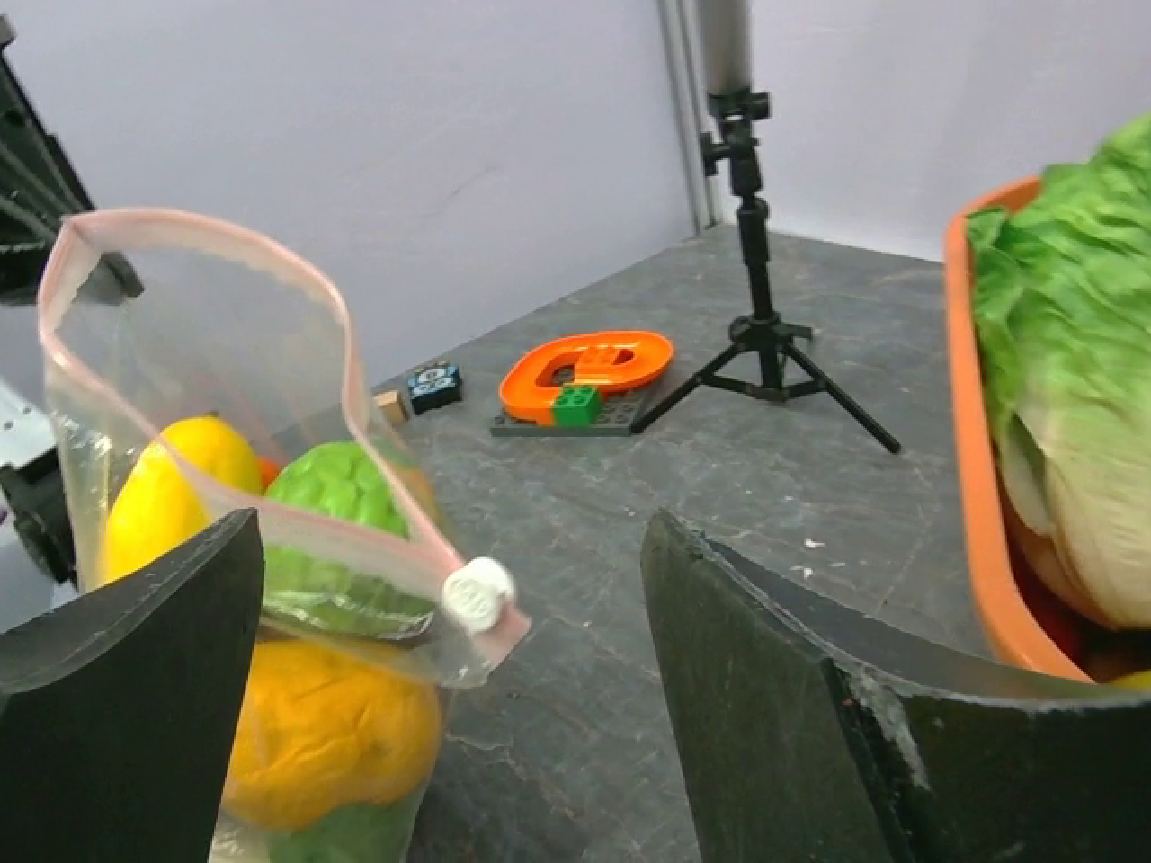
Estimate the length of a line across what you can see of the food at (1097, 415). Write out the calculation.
Actual size ≈ 16.9 cm
Opposite edges: (1097, 151), (1097, 621)
Size in pixels = 621 - 151 = 470 px
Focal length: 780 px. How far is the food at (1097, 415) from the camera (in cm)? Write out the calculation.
Distance from the camera = focal length × actual size / size in pixels = 780 × 16.9 / 470 = 28.0 cm
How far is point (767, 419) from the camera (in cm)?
57.8
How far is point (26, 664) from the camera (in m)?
0.07
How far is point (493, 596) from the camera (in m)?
0.19
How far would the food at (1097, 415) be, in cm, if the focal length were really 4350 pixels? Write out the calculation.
Distance from the camera = focal length × actual size / size in pixels = 4350 × 16.9 / 470 = 156.4 cm
